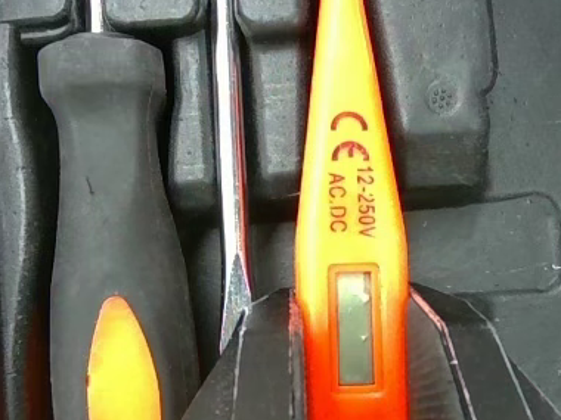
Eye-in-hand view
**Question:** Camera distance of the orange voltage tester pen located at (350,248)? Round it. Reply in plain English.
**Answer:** Looking through the camera, the orange voltage tester pen located at (350,248) is about 9 centimeters away.

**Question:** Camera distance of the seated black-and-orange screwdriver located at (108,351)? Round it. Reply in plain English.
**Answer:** Looking through the camera, the seated black-and-orange screwdriver located at (108,351) is about 9 centimeters away.

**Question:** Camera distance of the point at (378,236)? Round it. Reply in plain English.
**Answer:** Looking through the camera, the point at (378,236) is about 9 centimeters away.

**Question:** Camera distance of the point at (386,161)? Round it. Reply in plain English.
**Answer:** Looking through the camera, the point at (386,161) is about 10 centimeters away.

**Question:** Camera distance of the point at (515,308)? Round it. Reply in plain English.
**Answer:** Looking through the camera, the point at (515,308) is about 10 centimeters away.

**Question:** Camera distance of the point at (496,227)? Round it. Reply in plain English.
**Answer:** Looking through the camera, the point at (496,227) is about 10 centimeters away.

